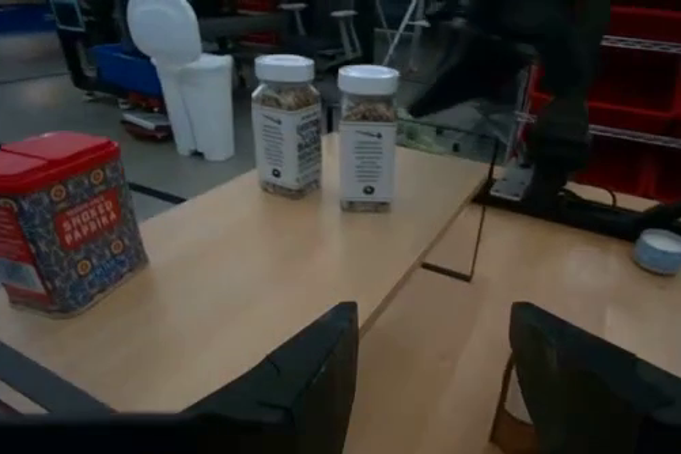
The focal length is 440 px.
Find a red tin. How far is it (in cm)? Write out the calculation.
Location: (52, 216)
Edges: (29, 137), (74, 311)
Size in the image = √((74 - 29)² + (311 - 137)²) = 180 px
Physical size ≈ 9.4 cm
Distance from the camera = focal length × physical size / size in the image = 440 × 9.4 / 180 = 23.0 cm
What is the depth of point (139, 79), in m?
2.91
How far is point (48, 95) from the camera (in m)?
3.56
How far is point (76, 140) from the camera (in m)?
0.23
